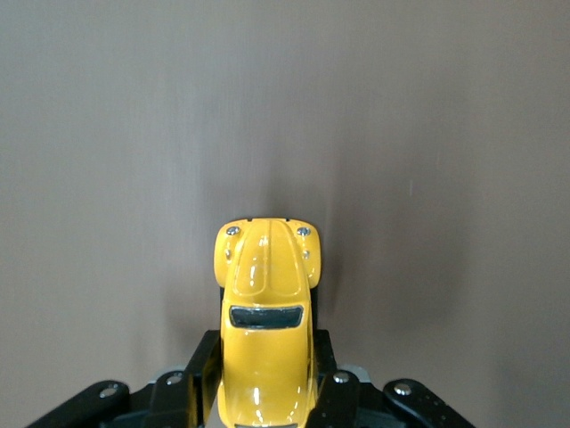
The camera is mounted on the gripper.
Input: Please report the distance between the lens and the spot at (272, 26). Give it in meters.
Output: I'd say 0.156 metres.
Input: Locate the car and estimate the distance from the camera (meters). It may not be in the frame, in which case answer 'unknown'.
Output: (264, 295), 0.140 metres
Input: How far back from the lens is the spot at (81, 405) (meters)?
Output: Its depth is about 0.102 metres.
